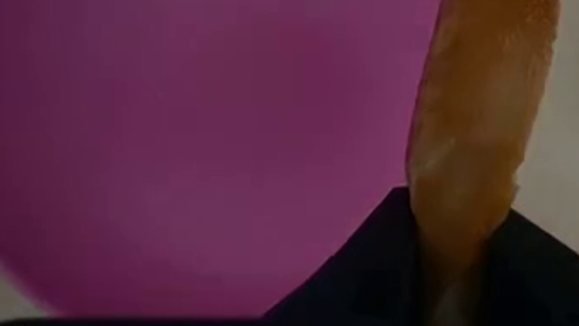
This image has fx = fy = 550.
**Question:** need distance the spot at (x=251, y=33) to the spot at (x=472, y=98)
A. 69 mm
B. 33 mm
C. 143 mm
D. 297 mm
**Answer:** C. 143 mm

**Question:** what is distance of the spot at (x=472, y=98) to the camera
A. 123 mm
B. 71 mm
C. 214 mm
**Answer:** B. 71 mm

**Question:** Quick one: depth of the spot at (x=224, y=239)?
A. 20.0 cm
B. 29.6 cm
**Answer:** A. 20.0 cm

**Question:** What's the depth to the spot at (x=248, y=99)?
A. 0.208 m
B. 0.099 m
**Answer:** A. 0.208 m

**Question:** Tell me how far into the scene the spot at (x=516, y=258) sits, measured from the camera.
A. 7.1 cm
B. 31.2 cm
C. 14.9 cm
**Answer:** A. 7.1 cm

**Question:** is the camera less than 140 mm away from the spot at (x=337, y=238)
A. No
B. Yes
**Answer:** A. No

